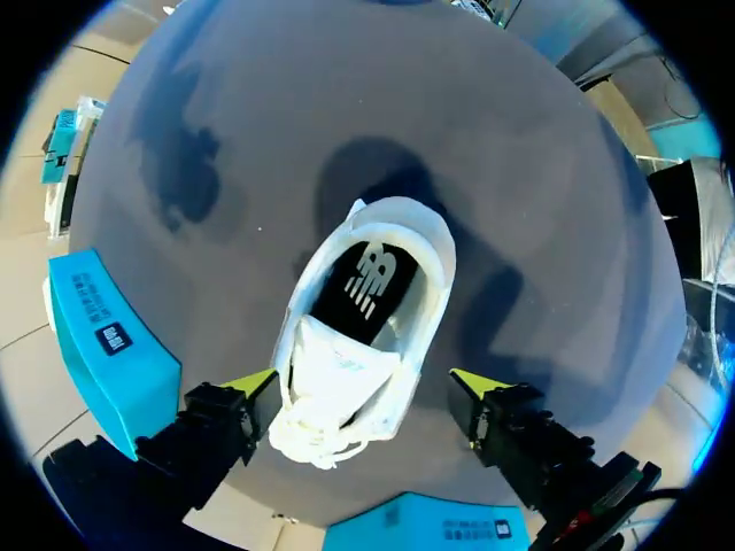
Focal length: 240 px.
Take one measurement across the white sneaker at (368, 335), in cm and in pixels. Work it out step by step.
True size ≈ 8.7 cm
Endpoints: (289, 306), (424, 356)
Size in the image = √((424 - 289)² + (356 - 306)²) = 144 px
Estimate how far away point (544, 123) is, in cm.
16.9
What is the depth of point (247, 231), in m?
0.223
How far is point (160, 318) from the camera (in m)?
0.261
